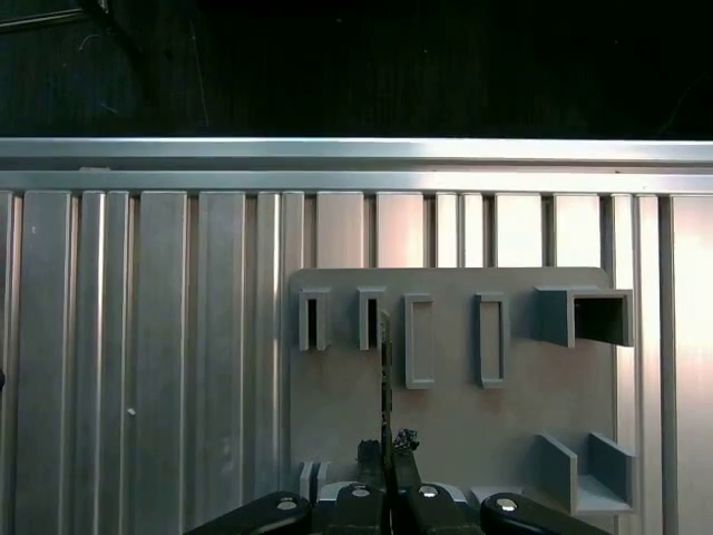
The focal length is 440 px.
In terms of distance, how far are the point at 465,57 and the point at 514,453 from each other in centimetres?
105.3

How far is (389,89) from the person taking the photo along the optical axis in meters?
1.087

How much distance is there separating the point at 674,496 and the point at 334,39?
1.120m

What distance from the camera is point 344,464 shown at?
284 mm

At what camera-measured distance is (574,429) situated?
284 millimetres

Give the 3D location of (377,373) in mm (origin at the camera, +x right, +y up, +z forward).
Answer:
(15, -65, 285)

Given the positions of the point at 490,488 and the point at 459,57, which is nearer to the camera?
the point at 490,488

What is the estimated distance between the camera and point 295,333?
289 millimetres

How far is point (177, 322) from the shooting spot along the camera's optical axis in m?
0.292

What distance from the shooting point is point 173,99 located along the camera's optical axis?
109.5 cm

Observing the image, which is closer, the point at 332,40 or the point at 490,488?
the point at 490,488

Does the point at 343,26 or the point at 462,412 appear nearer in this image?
the point at 462,412

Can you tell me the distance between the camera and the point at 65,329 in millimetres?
291

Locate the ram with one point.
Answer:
[387,369]

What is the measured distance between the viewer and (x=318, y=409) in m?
0.285

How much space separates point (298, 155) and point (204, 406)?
0.582ft

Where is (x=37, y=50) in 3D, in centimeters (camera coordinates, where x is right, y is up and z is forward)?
(-80.9, 56.8, 111.5)

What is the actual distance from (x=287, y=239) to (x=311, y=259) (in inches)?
0.80
